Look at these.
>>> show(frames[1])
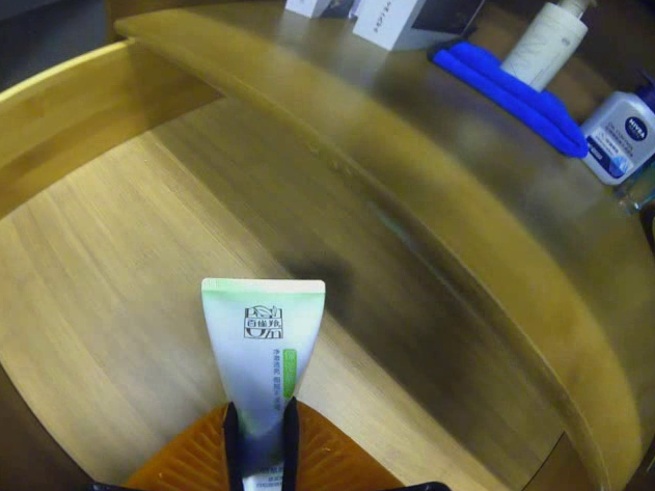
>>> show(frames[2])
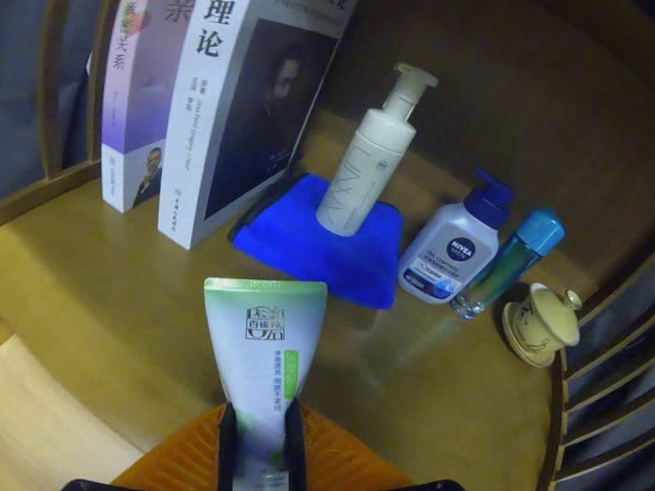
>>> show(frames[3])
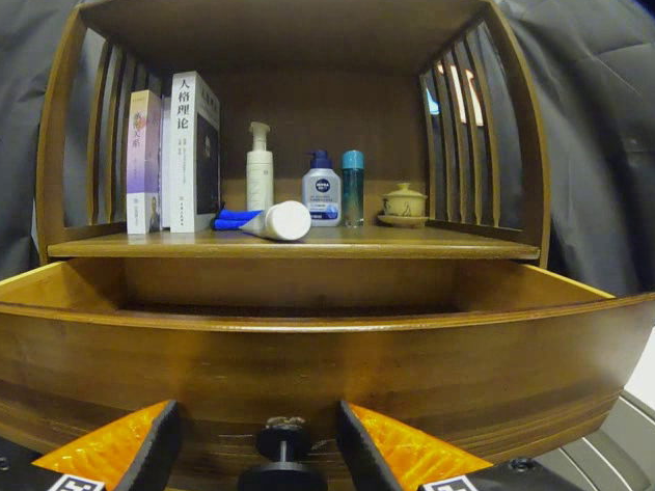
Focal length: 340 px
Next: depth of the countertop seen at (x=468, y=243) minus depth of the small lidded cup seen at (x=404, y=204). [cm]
Approximately -19.4cm.

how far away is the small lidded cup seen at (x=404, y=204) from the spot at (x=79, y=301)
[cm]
Roughly 48.9cm in a straight line.

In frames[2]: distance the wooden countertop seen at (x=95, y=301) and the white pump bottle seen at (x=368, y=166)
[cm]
About 22.7cm apart.

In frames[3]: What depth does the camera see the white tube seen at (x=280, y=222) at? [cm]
That's 29.9cm.

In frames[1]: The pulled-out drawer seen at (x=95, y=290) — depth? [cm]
Maybe 16.2cm.

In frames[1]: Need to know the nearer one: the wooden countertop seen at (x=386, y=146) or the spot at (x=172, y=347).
That would be the wooden countertop seen at (x=386, y=146).

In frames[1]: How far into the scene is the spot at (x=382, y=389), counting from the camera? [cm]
That's 18.6cm.

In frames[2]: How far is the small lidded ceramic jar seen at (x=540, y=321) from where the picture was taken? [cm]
The small lidded ceramic jar seen at (x=540, y=321) sits about 26.1cm away.

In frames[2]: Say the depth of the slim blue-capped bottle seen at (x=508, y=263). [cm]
Approximately 25.5cm.

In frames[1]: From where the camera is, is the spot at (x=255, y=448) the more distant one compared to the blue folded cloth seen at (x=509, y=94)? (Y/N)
N

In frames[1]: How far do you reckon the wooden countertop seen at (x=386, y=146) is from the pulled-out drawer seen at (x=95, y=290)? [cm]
About 17.8cm.

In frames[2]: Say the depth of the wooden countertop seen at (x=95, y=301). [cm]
I'd say 18.3cm.

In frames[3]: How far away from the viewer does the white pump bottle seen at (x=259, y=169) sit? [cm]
It's roughly 52.3cm from the lens.

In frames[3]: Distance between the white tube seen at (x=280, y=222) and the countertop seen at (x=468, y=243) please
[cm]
They're about 20.1cm apart.

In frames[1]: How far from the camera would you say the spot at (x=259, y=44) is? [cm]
About 16.1cm.

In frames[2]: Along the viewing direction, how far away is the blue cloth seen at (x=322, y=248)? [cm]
It's 26.8cm away.

